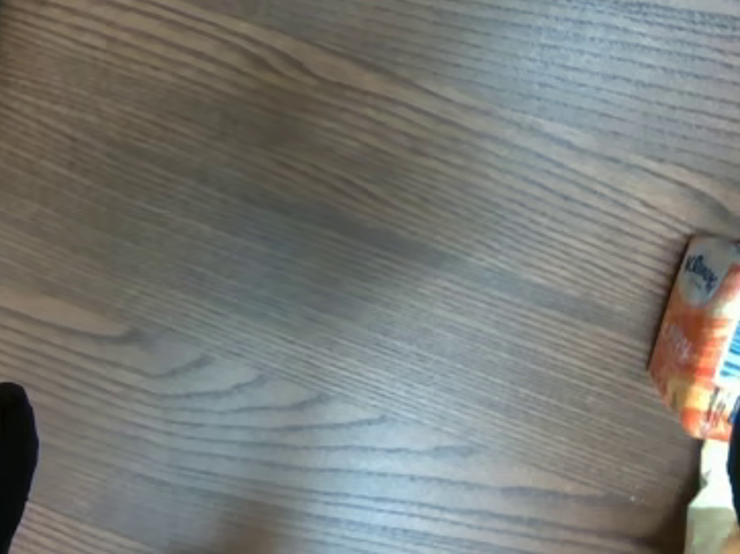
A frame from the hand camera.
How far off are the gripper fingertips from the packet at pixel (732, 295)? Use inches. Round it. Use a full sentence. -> The gap from the gripper tips to the packet at pixel (732, 295) is around 9 in.
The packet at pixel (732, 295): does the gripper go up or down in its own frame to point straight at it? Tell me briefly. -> Move down.
